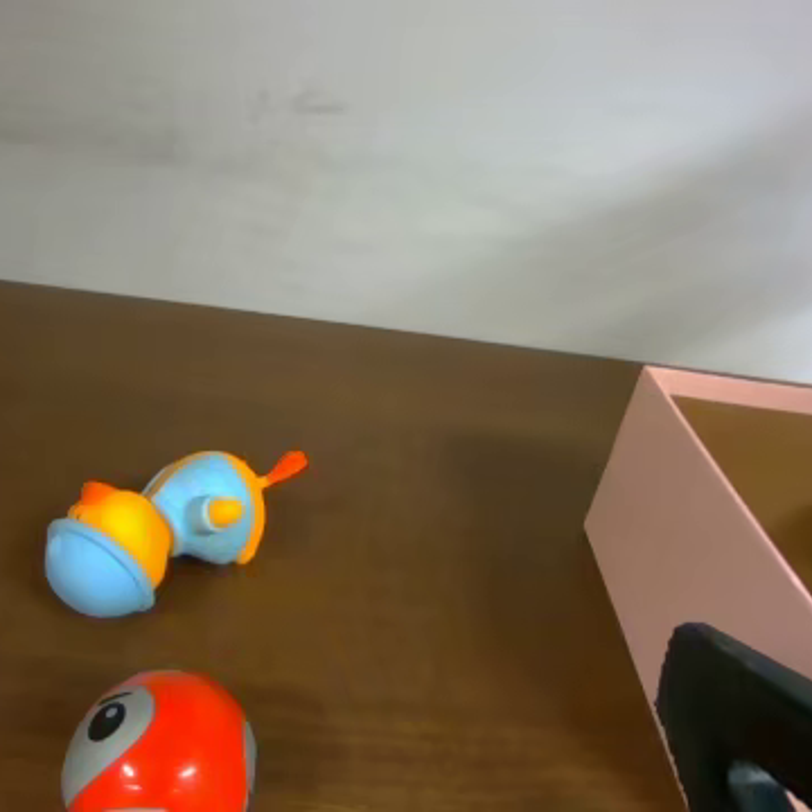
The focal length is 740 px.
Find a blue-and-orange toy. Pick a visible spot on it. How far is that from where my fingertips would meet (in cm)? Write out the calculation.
Where the fingertips would meet: at (311, 667), depth: about 9.5 cm
Blue-and-orange toy: at (195, 517), depth: about 32.9 cm
Forward = object depth - fingertip depth = 32.9 - 9.5 = 23.4 cm
Right of the fingertips: about -5.5 cm
Down from the fingertips: about 1.5 cm
Total distance = sqrt(forward^2 + right^2 + down^2) = sqrt(23.4^2 + (-5.5)^2 + 1.5^2) = 24.1 cm
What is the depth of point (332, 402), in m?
0.511
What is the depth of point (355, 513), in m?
0.405
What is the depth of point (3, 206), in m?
0.604
